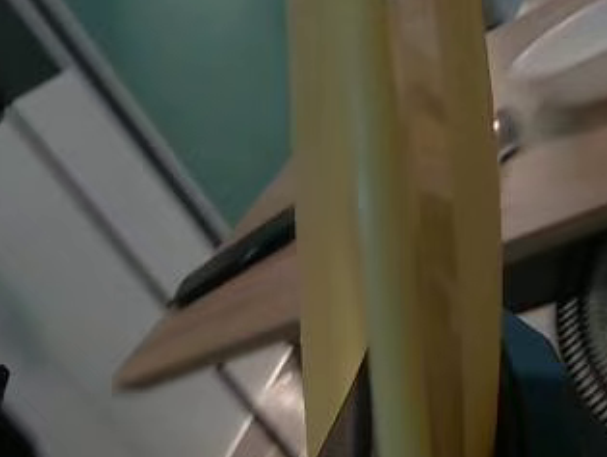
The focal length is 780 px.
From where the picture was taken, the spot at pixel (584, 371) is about 763 mm away.
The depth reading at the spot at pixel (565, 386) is 80 mm.
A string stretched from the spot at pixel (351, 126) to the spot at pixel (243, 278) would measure 760 mm.
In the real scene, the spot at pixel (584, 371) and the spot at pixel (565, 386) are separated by 738 mm, point to point.
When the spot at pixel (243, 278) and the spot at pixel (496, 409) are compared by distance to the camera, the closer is the spot at pixel (496, 409).
